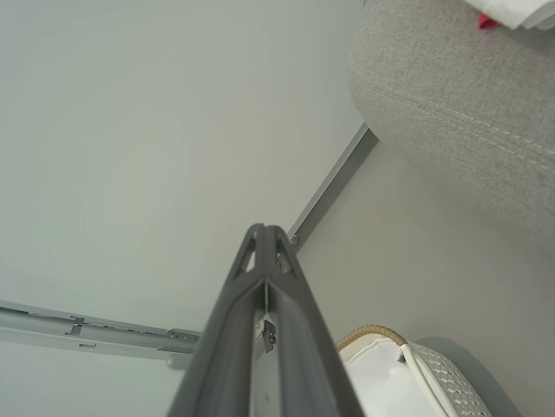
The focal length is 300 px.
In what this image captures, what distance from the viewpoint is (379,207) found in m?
0.671

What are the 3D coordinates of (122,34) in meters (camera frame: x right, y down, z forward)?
(-0.258, -0.291, 0.477)

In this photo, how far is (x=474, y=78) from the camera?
189 millimetres

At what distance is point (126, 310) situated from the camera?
79.6cm

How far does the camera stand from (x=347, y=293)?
66.6 centimetres

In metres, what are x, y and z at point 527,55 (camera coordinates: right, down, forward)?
(0.130, -0.079, 0.159)

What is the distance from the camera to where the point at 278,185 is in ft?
2.330

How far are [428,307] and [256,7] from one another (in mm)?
587

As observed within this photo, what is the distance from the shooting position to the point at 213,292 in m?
0.843

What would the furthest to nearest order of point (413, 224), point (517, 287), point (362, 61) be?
point (413, 224) > point (517, 287) > point (362, 61)

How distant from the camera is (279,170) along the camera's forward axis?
0.690 metres

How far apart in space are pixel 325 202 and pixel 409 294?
0.347 m

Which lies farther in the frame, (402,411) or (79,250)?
(79,250)

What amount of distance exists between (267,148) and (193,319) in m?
0.564

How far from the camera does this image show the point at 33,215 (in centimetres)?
58.7

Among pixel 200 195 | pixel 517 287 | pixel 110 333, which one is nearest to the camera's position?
pixel 517 287

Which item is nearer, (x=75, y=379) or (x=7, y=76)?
(x=7, y=76)

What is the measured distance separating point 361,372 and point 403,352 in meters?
0.134

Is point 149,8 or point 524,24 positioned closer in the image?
point 524,24

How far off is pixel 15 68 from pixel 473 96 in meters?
0.635

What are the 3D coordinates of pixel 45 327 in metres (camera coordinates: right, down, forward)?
(-0.572, 0.294, 0.688)

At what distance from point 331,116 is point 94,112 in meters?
0.469

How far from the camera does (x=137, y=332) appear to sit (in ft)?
2.670
